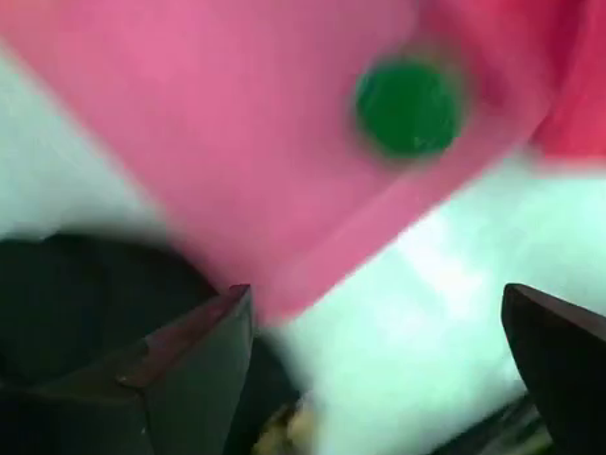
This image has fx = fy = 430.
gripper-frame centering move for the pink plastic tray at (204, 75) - Left 9.4cm, up 5.1cm.
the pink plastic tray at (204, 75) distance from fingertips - 21.2cm.
